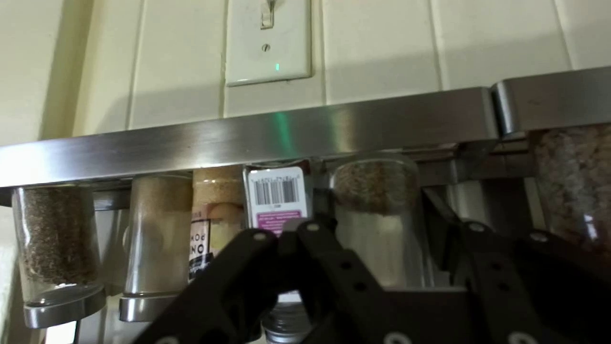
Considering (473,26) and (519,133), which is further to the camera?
(473,26)

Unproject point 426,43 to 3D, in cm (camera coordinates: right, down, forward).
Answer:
(8.6, -9.5, 25.6)

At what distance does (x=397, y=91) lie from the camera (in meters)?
0.251

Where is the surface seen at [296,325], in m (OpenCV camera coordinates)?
(-0.006, 0.079, 0.181)

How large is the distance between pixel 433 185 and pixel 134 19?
29.4 centimetres

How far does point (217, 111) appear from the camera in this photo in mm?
276

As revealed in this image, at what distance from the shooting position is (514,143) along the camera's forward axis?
0.216 metres

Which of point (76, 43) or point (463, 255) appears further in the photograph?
point (76, 43)

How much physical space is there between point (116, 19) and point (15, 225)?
0.202 metres

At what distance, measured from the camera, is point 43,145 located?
192 millimetres

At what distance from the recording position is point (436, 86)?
24.6 centimetres

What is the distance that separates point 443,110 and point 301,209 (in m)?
0.083

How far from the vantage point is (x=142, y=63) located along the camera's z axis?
30.2 cm

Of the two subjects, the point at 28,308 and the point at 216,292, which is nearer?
the point at 216,292

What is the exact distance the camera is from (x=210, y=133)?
17.4 cm

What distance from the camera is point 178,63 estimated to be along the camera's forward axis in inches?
11.63

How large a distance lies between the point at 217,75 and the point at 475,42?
0.644 ft
